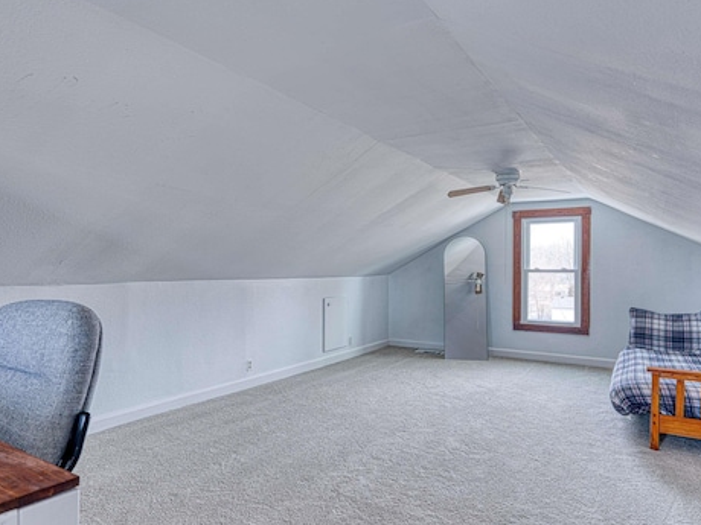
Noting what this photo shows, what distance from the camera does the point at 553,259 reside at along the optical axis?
20.5 ft

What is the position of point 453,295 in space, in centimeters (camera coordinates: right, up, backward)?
(134, -44, -649)

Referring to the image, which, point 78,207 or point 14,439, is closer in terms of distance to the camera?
point 14,439

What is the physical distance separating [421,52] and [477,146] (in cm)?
164

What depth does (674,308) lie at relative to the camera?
219 inches

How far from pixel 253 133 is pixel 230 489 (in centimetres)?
187

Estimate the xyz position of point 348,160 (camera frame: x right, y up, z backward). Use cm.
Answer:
(-1, 69, -339)

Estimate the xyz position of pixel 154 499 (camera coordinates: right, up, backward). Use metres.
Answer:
(-0.97, -1.18, -2.50)

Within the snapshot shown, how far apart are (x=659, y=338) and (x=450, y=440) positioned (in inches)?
112

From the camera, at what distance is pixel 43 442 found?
1186mm

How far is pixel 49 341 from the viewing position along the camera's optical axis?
127 cm

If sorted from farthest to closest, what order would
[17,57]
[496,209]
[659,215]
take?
[496,209] → [659,215] → [17,57]

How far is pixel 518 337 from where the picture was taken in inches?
250

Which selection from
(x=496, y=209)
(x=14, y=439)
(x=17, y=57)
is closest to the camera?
(x=14, y=439)

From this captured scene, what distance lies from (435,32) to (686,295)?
5.13 m

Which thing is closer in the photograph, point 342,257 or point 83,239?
point 83,239

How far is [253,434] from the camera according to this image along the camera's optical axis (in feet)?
11.5

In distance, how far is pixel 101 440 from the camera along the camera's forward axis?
332cm

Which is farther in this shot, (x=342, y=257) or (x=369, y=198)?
(x=342, y=257)

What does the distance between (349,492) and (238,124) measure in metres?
1.97

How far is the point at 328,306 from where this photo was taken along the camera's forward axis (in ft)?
19.3

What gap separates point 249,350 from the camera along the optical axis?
478 centimetres

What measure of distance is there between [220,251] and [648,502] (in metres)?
3.14
